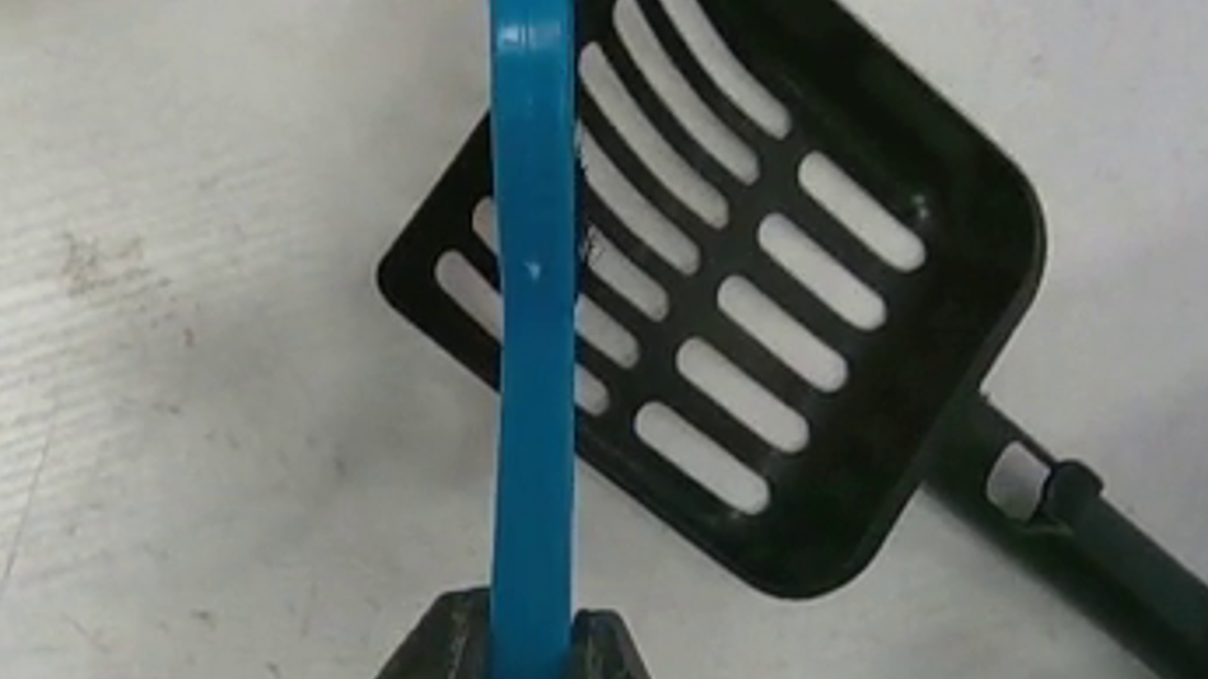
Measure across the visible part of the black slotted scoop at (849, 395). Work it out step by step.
Actual size ≈ 10.0 cm
Edges: (709, 550), (1031, 196)
Size in the image = √((1031 − 709)² + (550 − 196)²) = 479 px
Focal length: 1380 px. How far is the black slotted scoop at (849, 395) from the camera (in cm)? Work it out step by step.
Depth = focal length × actual size ÷ size in the image = 1380 × 10.0 ÷ 479 = 28.8 cm
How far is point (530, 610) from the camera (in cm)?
13.3
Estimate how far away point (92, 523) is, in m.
0.256
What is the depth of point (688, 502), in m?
0.287
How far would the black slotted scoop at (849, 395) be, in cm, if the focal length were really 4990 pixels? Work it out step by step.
Depth = focal length × actual size ÷ size in the image = 4990 × 10.0 ÷ 479 = 104.2 cm
